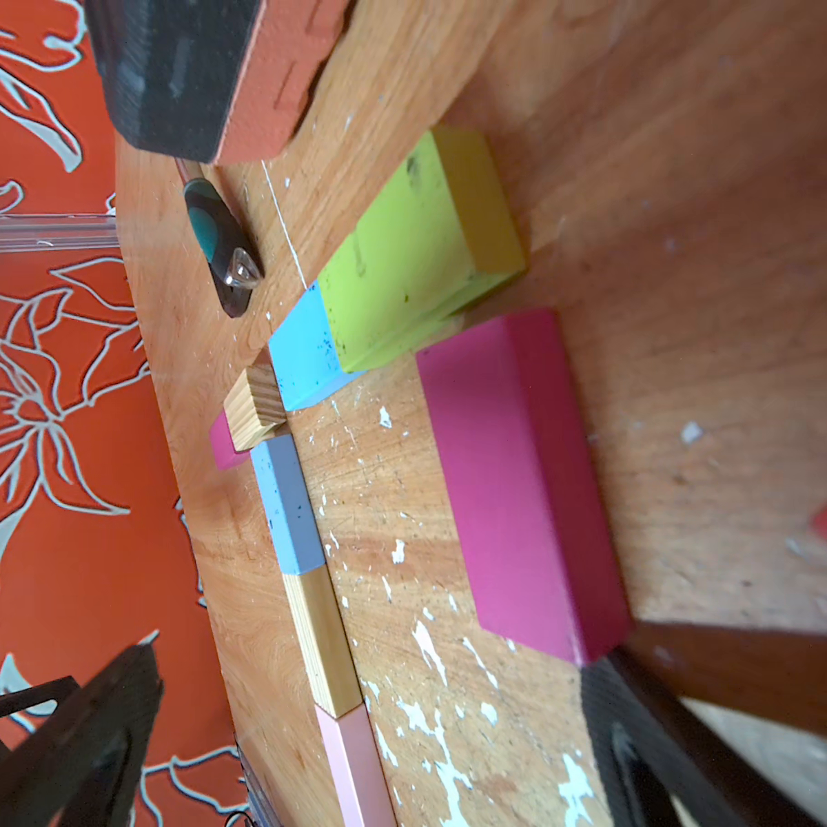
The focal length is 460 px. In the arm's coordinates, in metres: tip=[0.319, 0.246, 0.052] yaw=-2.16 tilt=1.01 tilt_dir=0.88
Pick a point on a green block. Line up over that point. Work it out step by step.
Green block: pixel (431, 251)
Going straight down, the gripper lands at: (516, 588)
Error right in the image ≈ -0.019 m
Error up in the image ≈ 0.074 m
Image right, in the arm's axes = (cos(yaw), sin(yaw)) = (cos(-2.16), sin(-2.16)) = (-0.556, -0.831)
Image up, in the arm's axes = (-sin(yaw), cos(yaw)) = (0.831, -0.556)
Move = error right · image right + error up · image up = -0.019 · (-0.556, -0.831) + 0.074 · (0.831, -0.556) = (0.072, -0.025) m
New position = tip + move = (0.319, 0.246) + (0.072, -0.025) = (0.391, 0.221) m
Distance to move = √(0.072² + (-0.025)²) = 0.076 m
Lined up before the move (within 0.02 m)? 0.076 ≥ 0.02, so no
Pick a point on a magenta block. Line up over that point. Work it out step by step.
Magenta block: pixel (499, 391)
Going straight down, the gripper lands at: (516, 588)
Error right in the image ≈ 0.002 m
Error up in the image ≈ 0.052 m
Image right, in the arm's axes = (cos(yaw), sin(yaw)) = (cos(-2.16), sin(-2.16)) = (-0.556, -0.831)
Image up, in the arm's axes = (-sin(yaw), cos(yaw)) = (0.831, -0.556)
Move = error right · image right + error up · image up = 0.002 · (-0.556, -0.831) + 0.052 · (0.831, -0.556) = (0.042, -0.031) m
New position = tip + move = (0.319, 0.246) + (0.042, -0.031) = (0.361, 0.215) m
Distance to move = √(0.042² + (-0.031)²) = 0.052 m
Lined up before the move (within 0.02 m)? 0.052 ≥ 0.02, so no
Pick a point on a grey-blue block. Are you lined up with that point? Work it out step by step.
Grey-blue block: pixel (279, 475)
Going straight down, the gripper lands at: (516, 588)
Error right in the image ≈ -0.130 m
Error up in the image ≈ -0.029 m, after correcting for the viewing angle (in raw pixels, the point is above the landing spot)
Image right, in the arm's axes = (cos(yaw), sin(yaw)) = (cos(-2.16), sin(-2.16)) = (-0.556, -0.831)
Image up, in the arm's axes = (-sin(yaw), cos(yaw)) = (0.831, -0.556)
Move = error right · image right + error up · image up = -0.130 · (-0.556, -0.831) + (-0.029) · (0.831, -0.556) = (0.048, 0.124) m
New position = tip + move = (0.319, 0.246) + (0.048, 0.124) = (0.367, 0.370) m
Distance to move = √(0.048² + 0.124²) = 0.133 m
Lined up (within 0.02 m)? 0.133 ≥ 0.02, so no
